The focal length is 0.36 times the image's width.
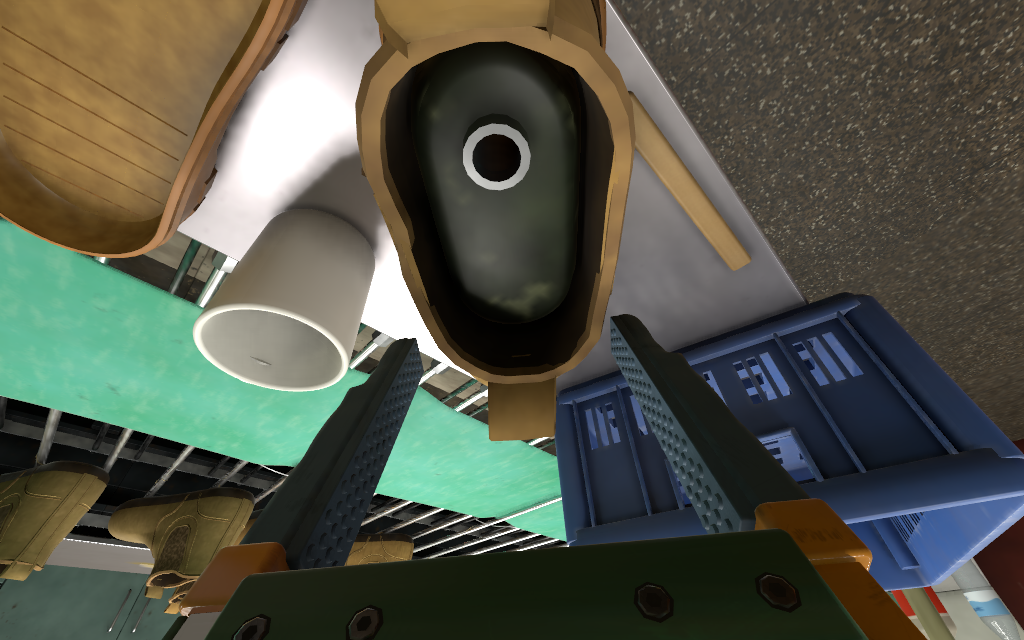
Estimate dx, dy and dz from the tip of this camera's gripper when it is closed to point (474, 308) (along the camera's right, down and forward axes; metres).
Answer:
(-0.015, -0.015, -0.022)

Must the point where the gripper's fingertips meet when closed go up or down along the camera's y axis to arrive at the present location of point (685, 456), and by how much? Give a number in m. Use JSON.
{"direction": "down", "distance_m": 0.022}

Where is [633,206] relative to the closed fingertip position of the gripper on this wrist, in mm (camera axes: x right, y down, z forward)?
(83, -89, 104)

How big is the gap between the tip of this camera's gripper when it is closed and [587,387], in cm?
26.1

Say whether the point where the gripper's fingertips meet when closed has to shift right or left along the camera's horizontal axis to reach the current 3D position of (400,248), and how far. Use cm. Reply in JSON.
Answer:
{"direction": "left", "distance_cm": 3.3}

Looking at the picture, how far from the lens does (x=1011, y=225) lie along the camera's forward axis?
123.2 centimetres

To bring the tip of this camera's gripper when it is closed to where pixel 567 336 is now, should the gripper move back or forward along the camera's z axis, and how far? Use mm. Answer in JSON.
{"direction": "back", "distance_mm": 24}

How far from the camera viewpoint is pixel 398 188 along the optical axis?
103 millimetres

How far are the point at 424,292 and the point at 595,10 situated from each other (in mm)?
109

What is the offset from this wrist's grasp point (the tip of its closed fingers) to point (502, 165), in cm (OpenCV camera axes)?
(-0.4, -5.3, -6.0)

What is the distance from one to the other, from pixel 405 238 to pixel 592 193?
0.055 m

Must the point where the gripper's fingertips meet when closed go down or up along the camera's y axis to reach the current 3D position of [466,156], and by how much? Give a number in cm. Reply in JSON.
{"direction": "up", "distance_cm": 5.1}

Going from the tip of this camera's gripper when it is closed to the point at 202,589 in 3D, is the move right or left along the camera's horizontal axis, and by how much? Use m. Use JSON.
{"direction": "left", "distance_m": 0.053}

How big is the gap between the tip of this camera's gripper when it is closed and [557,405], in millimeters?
266

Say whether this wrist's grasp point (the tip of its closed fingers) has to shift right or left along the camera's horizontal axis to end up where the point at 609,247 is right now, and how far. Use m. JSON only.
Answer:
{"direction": "right", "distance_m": 0.027}

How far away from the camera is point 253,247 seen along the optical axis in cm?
23.6

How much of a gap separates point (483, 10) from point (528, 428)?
0.126 m

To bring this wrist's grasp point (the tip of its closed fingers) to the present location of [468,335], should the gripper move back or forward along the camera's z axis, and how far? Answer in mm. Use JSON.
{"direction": "back", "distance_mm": 21}

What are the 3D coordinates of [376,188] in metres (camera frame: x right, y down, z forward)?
(-0.032, -0.031, 0.093)

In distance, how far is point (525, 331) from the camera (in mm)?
158
